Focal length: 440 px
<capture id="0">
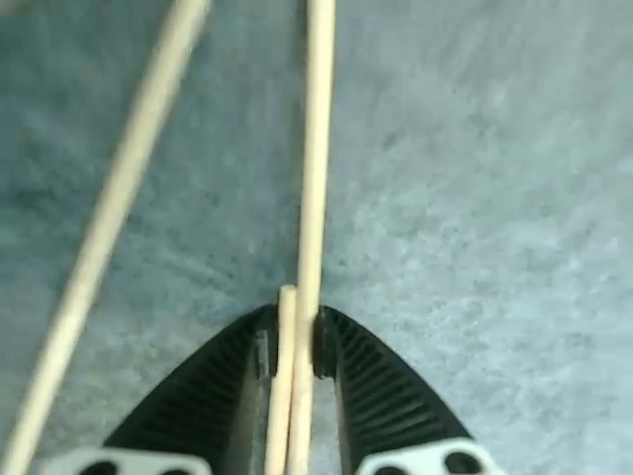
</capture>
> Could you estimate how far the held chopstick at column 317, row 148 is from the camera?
0.130m
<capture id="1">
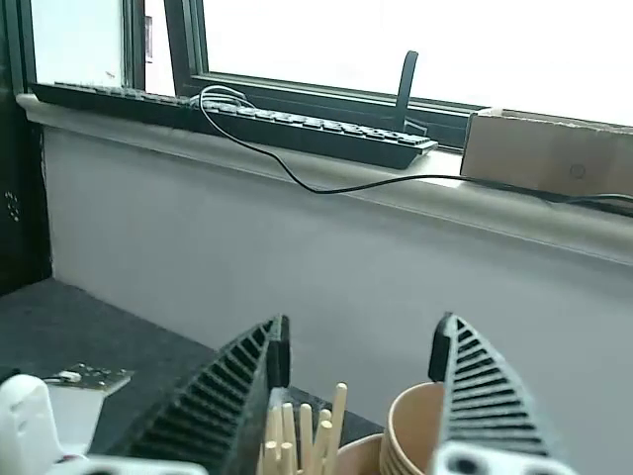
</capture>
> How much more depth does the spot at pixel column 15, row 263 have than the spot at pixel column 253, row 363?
0.596m
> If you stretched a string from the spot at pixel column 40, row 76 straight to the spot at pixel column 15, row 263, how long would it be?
0.290m
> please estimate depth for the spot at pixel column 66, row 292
0.722m
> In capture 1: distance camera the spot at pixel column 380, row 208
0.432m
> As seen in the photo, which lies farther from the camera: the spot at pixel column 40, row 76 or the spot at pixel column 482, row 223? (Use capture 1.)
the spot at pixel column 40, row 76
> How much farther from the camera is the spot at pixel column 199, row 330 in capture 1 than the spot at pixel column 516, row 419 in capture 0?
0.449m
